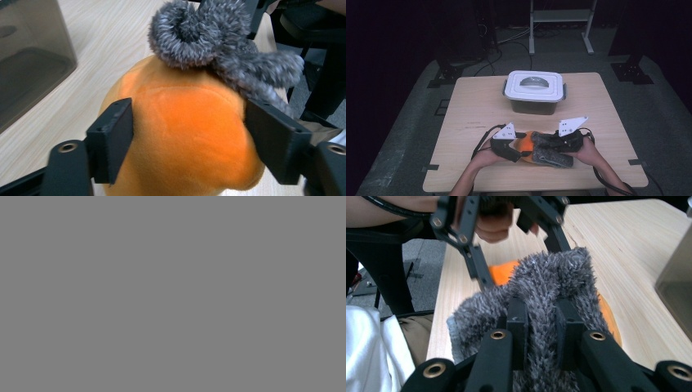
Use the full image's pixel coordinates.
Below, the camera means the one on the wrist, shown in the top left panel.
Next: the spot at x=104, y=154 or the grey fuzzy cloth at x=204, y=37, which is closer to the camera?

the spot at x=104, y=154

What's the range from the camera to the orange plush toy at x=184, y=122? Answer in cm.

roughly 8.1 cm

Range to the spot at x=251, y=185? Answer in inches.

roughly 3.2 in

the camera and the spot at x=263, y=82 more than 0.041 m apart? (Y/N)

Y

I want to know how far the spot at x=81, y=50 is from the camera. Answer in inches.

roughly 12.2 in

